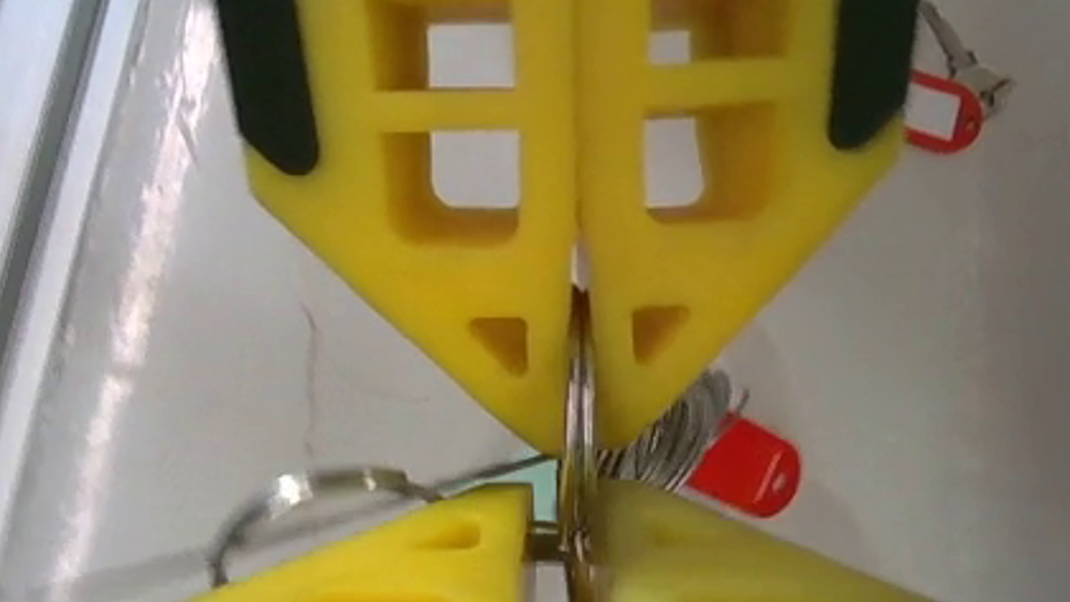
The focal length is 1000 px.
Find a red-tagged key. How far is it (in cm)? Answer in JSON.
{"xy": [944, 110], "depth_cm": 29.9}
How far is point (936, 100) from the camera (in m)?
0.300
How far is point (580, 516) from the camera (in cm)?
8.5
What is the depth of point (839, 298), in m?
0.286
